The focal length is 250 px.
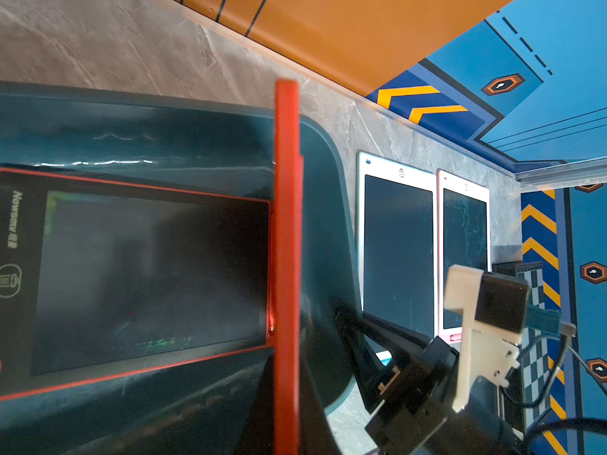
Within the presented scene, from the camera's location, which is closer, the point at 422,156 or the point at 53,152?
the point at 53,152

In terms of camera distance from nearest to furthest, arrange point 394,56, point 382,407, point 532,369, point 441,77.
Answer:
1. point 382,407
2. point 394,56
3. point 441,77
4. point 532,369

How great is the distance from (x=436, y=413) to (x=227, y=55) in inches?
13.33

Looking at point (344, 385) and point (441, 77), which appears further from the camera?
point (441, 77)

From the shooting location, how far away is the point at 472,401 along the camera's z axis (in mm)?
201

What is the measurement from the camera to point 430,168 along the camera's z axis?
1.523 ft

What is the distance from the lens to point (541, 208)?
70.1cm

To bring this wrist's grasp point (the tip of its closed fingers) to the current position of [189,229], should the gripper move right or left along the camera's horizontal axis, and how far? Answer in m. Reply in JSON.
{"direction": "left", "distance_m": 0.091}

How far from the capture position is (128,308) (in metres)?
0.182

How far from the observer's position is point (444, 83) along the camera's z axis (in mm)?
380

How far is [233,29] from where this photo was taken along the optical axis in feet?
0.929

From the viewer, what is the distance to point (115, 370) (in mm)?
177

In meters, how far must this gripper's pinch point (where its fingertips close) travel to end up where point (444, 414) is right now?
0.144

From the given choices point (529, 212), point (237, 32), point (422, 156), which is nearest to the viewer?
point (237, 32)

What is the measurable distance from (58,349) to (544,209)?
3.127 ft

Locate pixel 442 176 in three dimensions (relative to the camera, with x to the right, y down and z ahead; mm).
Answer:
(248, -86, 475)

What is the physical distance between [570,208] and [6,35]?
994 mm

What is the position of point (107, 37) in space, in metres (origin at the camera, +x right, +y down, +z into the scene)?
(-0.165, -0.150, 0.201)

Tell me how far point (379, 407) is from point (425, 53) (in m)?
0.369

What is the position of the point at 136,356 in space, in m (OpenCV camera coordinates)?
(-0.126, 0.091, 0.185)

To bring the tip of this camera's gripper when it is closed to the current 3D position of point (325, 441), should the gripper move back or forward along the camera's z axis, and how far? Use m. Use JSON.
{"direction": "back", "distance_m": 0.036}

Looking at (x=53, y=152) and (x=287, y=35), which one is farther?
(x=287, y=35)

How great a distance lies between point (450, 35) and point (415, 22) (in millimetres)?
48

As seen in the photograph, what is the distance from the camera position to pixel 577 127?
490 mm

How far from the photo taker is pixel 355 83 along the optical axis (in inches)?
14.92

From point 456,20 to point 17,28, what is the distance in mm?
394

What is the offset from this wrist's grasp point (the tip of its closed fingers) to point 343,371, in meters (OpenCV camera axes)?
(0.044, 0.081, 0.154)
